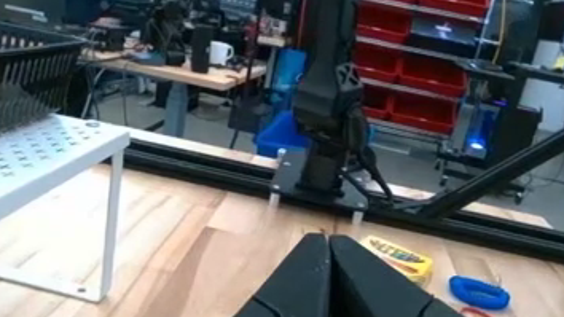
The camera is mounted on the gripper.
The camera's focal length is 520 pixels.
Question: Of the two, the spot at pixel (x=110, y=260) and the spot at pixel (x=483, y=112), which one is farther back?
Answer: The spot at pixel (x=483, y=112) is the farther one.

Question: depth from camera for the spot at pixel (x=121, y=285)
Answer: Its depth is about 422 mm.

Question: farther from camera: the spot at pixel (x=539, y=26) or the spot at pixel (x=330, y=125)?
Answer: I think the spot at pixel (x=539, y=26).

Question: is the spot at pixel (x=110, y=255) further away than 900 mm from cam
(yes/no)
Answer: No.

